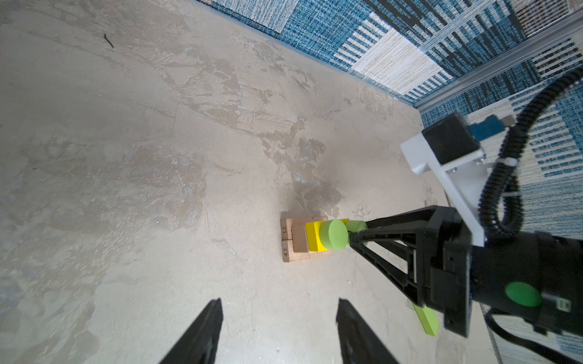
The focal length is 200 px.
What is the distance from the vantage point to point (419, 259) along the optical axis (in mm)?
167

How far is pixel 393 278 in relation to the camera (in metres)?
0.19

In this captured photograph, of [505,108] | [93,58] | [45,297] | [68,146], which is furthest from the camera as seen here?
[505,108]

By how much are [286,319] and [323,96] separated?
1.169 ft

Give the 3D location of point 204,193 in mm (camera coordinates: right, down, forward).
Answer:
(-85, 19, 232)

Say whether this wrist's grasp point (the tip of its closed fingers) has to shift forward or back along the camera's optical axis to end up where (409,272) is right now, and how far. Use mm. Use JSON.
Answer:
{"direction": "forward", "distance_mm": 88}

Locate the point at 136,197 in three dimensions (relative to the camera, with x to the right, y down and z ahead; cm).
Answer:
(-13.8, 2.0, 19.7)

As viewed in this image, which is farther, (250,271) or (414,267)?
(250,271)

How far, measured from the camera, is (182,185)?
22.2 cm

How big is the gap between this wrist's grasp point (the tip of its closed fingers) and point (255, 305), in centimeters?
16.1

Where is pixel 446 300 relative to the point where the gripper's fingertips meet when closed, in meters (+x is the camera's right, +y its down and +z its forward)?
(0.121, 0.033, 0.053)

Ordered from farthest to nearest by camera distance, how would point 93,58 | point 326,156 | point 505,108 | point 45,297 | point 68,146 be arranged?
point 505,108 > point 326,156 > point 93,58 > point 68,146 > point 45,297

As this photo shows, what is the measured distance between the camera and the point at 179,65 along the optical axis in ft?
0.85

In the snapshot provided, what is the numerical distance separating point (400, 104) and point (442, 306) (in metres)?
0.58

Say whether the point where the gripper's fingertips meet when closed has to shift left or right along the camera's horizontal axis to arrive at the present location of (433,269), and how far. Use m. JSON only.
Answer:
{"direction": "right", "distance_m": 0.117}

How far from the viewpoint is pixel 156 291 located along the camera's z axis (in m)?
0.18

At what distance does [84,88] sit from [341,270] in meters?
0.37

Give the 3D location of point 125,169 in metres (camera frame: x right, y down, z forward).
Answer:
(-0.150, -0.006, 0.198)

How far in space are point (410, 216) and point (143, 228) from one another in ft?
0.87

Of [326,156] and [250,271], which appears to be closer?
[250,271]

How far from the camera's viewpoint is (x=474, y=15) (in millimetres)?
427

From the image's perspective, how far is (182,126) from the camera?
0.24 m

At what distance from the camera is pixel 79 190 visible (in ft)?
0.58

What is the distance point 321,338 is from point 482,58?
74.4cm

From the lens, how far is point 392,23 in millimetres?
418

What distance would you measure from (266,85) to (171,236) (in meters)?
0.25
